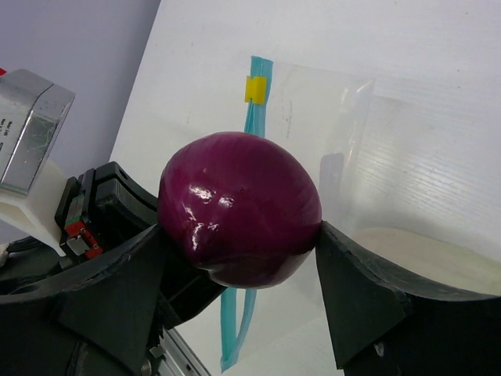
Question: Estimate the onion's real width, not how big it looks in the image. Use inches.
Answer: Approx. 2.4 inches.

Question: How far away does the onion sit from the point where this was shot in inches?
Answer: Approx. 4.6 inches.

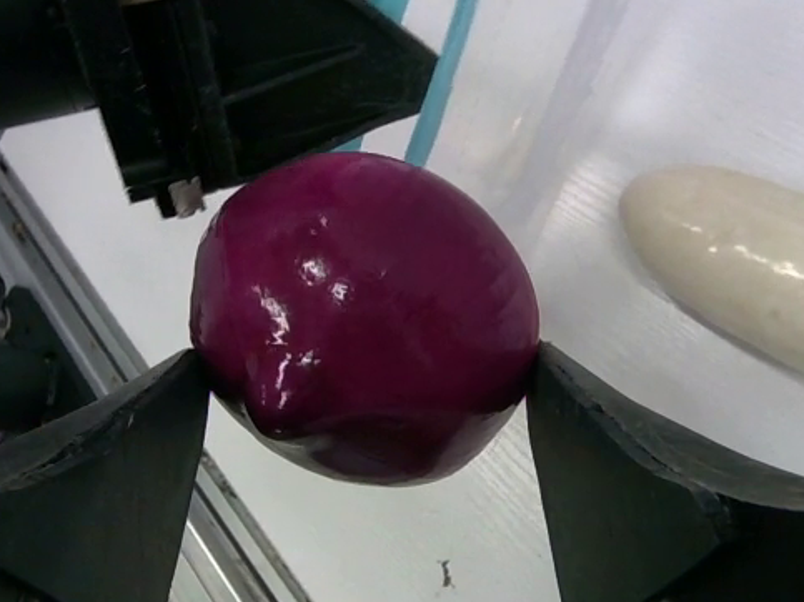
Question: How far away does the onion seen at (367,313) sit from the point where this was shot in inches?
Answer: Approx. 4.7 inches.

